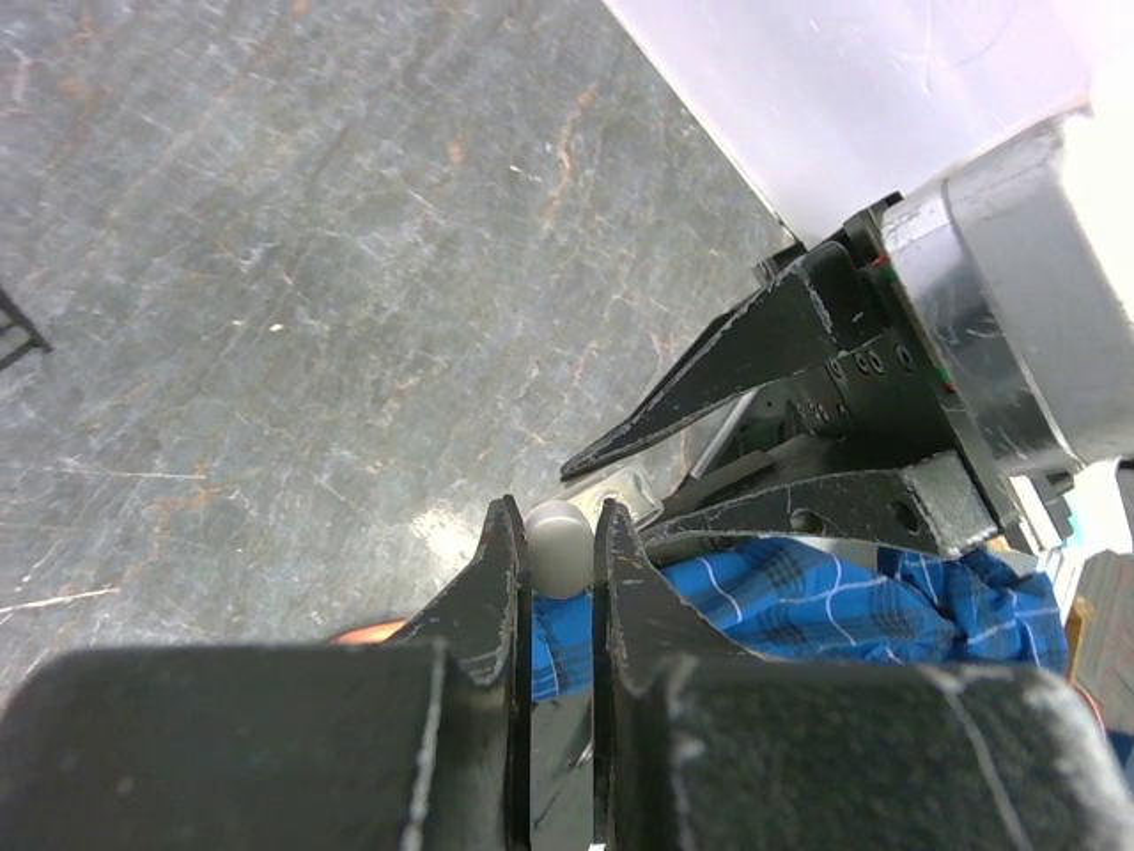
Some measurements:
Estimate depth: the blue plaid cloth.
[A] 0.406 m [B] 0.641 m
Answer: [B]
